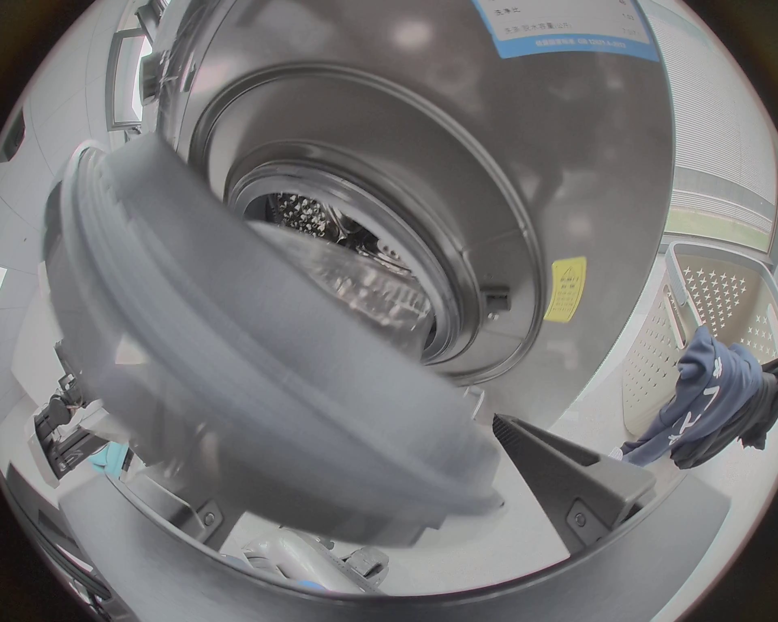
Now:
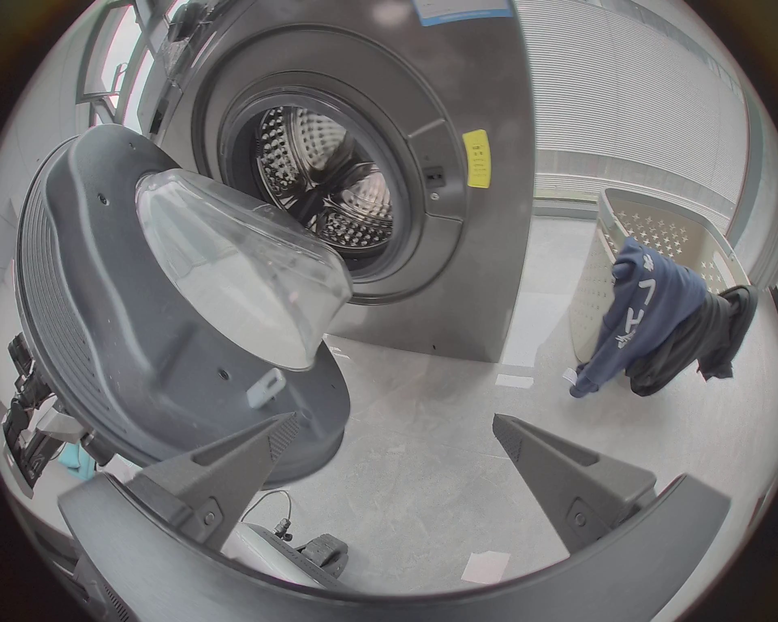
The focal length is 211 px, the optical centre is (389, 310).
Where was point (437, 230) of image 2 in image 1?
[490, 343]
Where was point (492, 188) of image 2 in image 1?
[573, 321]
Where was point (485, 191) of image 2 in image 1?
[563, 324]
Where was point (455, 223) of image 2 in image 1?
[515, 342]
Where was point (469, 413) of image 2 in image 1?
[504, 483]
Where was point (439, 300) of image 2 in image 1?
[484, 390]
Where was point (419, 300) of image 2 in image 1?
[462, 386]
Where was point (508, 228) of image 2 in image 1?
[580, 354]
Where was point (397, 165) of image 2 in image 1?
[446, 278]
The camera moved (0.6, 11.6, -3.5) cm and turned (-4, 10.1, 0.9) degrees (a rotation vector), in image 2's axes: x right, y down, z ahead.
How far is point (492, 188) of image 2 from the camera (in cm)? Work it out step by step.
Same point in image 1: (573, 321)
Lens distortion: too large to triangulate
Estimated depth ≈ 17.6 cm
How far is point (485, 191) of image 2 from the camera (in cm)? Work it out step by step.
Same point in image 1: (563, 324)
Lens distortion: too large to triangulate
Estimated depth ≈ 18.2 cm
